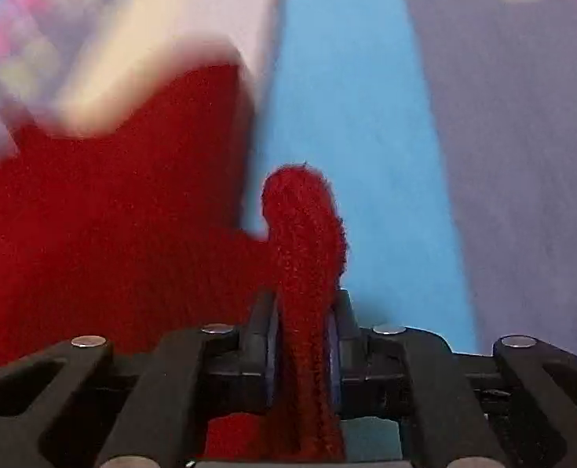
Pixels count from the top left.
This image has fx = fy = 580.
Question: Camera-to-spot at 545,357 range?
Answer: I'd estimate 8.6 centimeters.

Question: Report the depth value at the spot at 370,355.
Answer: Approximately 10.1 centimeters.

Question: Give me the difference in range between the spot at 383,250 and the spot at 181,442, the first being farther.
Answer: The spot at 383,250 is farther by 19.0 centimeters.

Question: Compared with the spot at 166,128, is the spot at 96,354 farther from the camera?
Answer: No

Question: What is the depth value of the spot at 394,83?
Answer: It's 33.7 centimeters away.

